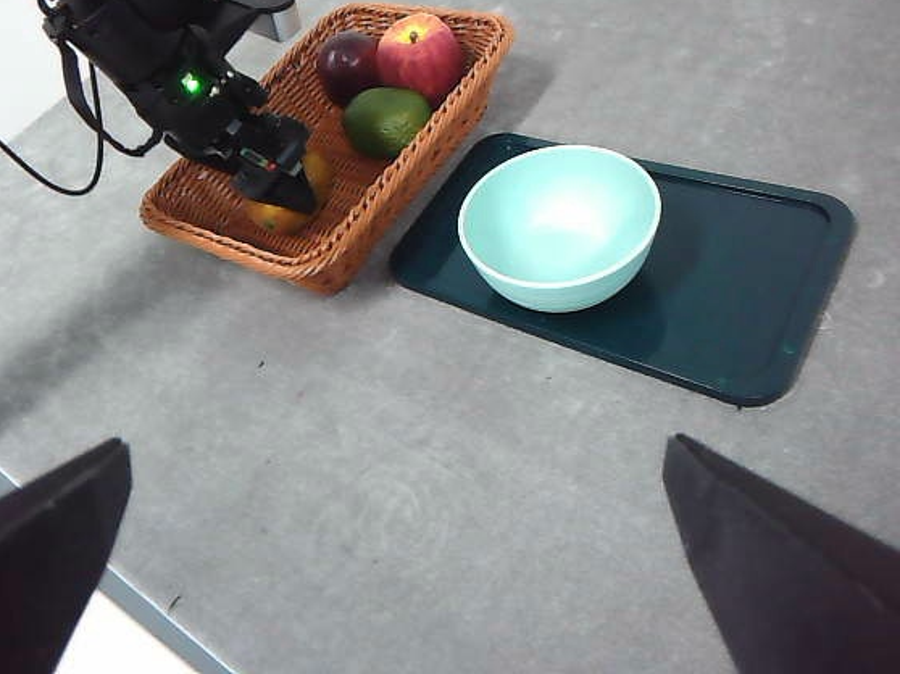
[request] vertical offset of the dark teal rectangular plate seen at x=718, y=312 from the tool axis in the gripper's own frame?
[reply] It's 9.9 cm down.
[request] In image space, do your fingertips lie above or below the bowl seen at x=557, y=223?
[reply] In the picture, the fingertips are below the bowl seen at x=557, y=223.
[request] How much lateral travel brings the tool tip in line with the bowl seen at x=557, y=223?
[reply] 10.8 cm right.
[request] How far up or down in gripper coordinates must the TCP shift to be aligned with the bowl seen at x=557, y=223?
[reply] Move 6.7 cm down.
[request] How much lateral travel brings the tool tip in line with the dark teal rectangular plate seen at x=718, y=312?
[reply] 18.9 cm right.
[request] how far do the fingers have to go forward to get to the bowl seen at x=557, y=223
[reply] 36.9 cm in the pointing direction.
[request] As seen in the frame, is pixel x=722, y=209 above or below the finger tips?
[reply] In the frame, pixel x=722, y=209 is above the finger tips.
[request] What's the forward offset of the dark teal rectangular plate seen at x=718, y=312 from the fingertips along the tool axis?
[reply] 29.1 cm more.
